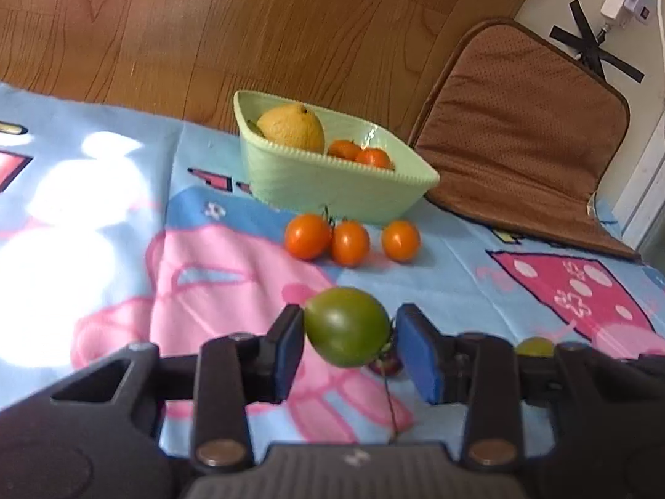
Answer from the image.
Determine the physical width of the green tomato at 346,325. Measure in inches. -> Around 1.1 inches, I'd say.
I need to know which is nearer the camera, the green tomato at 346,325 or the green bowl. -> That's the green tomato.
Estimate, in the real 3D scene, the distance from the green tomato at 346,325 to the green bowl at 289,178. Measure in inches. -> Just about 8.2 inches.
